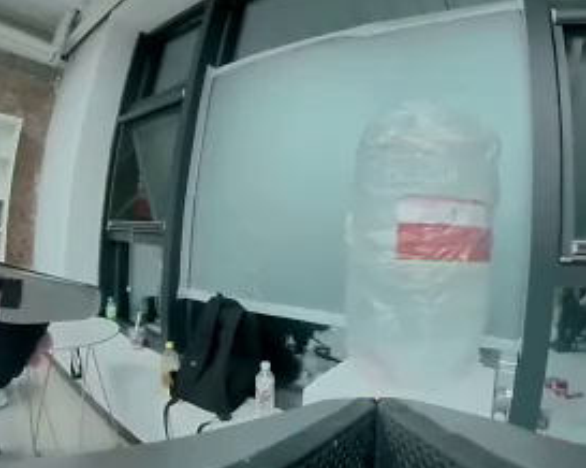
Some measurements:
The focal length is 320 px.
What's the range from the camera to the spot at pixel (280, 423)?
(A) 92 millimeters
(B) 166 millimeters
A
From where this photo was taken, how far away is the spot at pixel (247, 462)?
(A) 152 millimeters
(B) 71 millimeters
(C) 704 millimeters
(D) 327 millimeters
B
The spot at pixel (372, 127) is how far from the camera?
(A) 162 millimeters
(B) 905 millimeters
(C) 510 millimeters
(D) 288 millimeters
C
What depth would a depth sensor at the camera report for the spot at pixel (295, 273)?
(A) 2175 millimeters
(B) 1332 millimeters
(C) 816 millimeters
B
distance from camera to the spot at pixel (295, 39)?
(A) 2575 millimeters
(B) 1509 millimeters
B
what depth is the spot at pixel (456, 99) at
(A) 566 millimeters
(B) 1651 millimeters
(C) 966 millimeters
C
